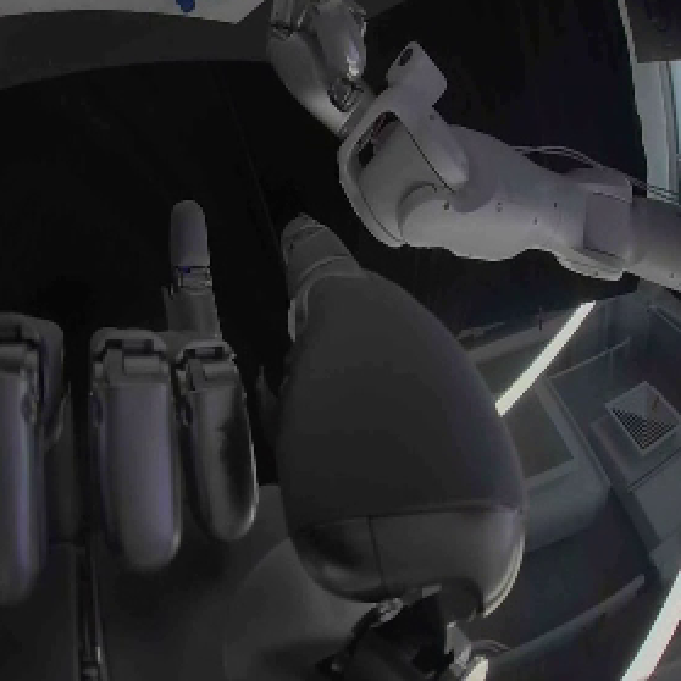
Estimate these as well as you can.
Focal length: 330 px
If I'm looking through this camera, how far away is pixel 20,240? 45 centimetres.
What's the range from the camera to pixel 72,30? Depth: 18 centimetres.
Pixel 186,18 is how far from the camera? Around 29 centimetres.
